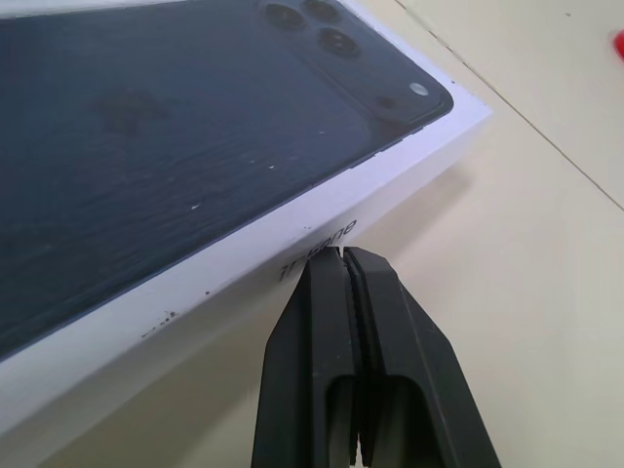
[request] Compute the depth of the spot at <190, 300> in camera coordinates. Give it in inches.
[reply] ~2.7 inches
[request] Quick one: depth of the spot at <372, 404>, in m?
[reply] ~0.061 metres
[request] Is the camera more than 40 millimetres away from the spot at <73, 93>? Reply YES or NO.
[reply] YES
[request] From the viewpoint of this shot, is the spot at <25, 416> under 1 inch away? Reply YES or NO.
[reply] NO
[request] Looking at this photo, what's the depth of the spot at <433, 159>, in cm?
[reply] ~11.8 centimetres
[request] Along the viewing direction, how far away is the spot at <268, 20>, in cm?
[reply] ~12.8 centimetres
